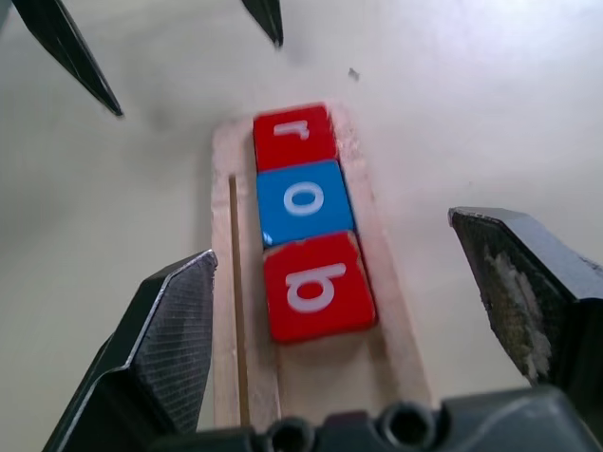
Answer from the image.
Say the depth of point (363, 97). 16.7 cm
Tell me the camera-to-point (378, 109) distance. 16.3 cm
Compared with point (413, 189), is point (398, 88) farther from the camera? yes
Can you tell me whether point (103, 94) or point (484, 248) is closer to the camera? point (484, 248)
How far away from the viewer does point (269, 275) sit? 11.9 cm
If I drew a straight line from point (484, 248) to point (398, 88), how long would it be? 10.7 cm
